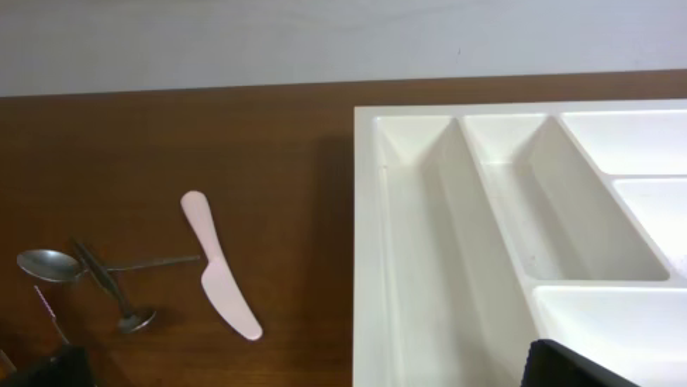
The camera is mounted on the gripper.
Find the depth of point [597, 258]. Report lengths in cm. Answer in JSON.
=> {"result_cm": 31.9}
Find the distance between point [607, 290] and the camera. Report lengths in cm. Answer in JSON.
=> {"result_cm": 24.9}
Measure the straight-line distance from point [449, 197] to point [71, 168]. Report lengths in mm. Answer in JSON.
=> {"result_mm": 374}
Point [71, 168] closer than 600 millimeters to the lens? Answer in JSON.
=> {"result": true}
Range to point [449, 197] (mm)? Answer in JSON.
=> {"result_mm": 390}
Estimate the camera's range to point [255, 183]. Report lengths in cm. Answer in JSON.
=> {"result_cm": 42.0}
